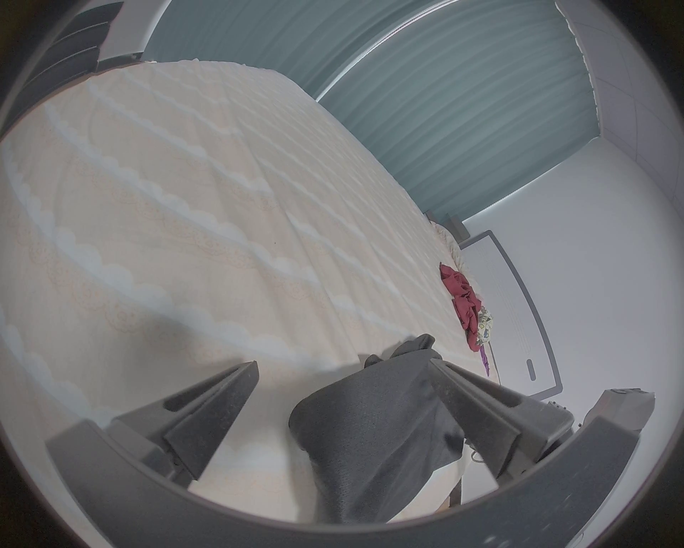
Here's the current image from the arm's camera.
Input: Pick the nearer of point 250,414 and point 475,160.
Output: Point 250,414.
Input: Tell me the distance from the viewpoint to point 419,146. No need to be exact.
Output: ~4 feet.
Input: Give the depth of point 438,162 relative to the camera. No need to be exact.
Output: ~4 feet.
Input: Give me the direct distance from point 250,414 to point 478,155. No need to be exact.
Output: ~7 feet.
